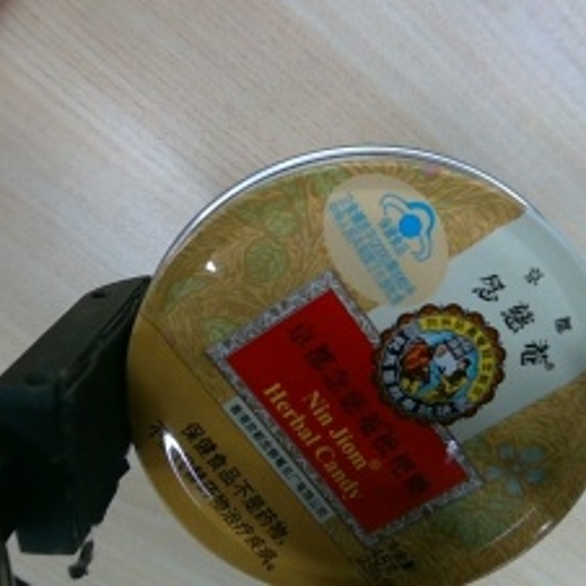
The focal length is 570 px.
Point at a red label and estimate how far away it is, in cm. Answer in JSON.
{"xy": [379, 460], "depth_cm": 7.0}
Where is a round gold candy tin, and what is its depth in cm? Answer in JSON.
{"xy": [372, 361], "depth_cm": 6.7}
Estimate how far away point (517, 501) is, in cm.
7.1
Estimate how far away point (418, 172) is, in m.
0.063
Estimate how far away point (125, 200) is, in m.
0.149
